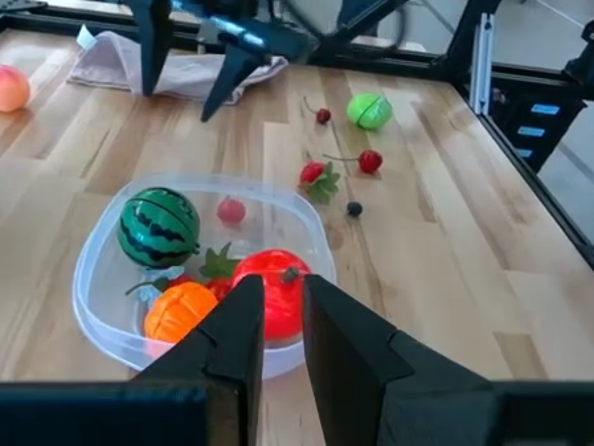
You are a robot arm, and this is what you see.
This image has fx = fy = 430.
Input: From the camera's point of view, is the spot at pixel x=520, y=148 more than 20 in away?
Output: Yes
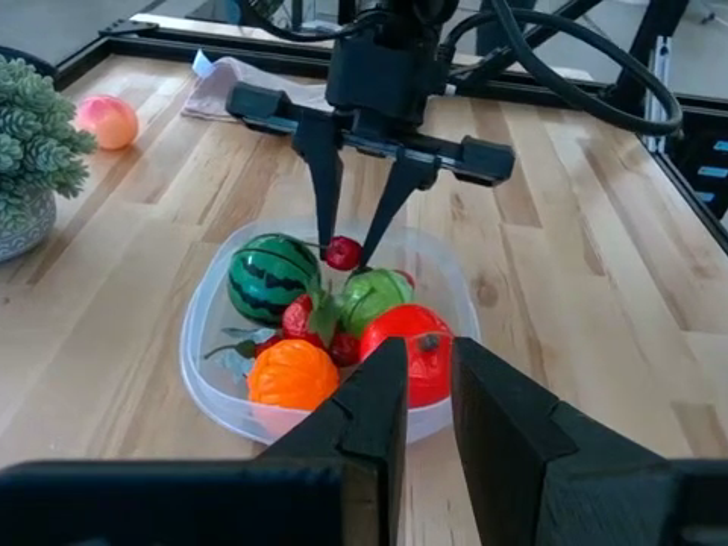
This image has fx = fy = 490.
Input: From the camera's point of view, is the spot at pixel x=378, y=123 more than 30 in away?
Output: No
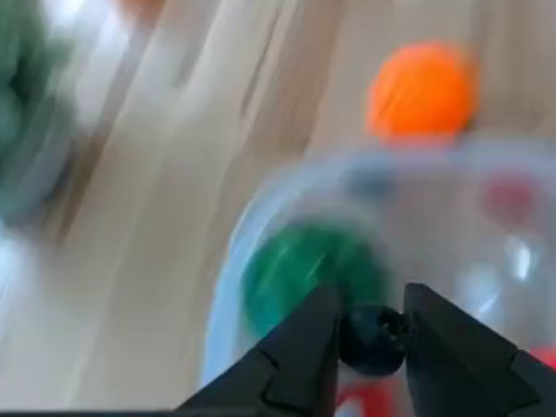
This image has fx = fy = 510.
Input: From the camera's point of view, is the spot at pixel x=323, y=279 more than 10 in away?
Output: No
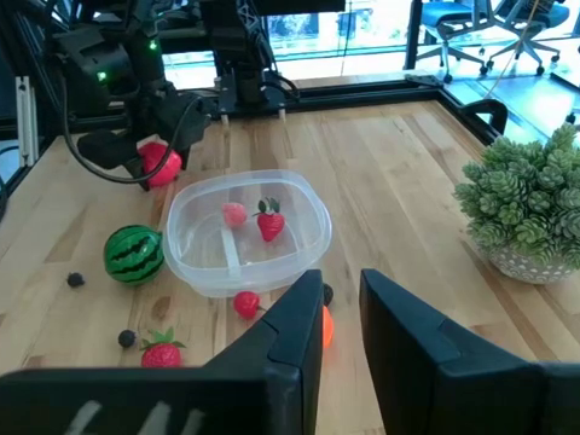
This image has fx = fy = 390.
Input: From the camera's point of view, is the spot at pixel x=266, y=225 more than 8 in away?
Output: Yes
